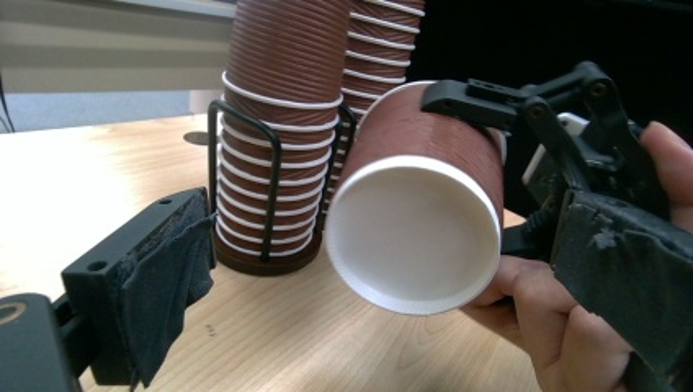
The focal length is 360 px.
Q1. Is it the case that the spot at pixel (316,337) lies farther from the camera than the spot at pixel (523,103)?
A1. yes

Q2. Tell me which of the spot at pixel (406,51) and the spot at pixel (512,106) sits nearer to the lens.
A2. the spot at pixel (512,106)

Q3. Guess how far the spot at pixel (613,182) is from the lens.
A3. 15.3 cm

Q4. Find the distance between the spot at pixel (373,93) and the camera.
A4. 31.6 cm

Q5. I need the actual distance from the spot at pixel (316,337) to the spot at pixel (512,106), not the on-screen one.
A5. 19.3 cm

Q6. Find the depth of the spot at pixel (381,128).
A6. 14.8 cm

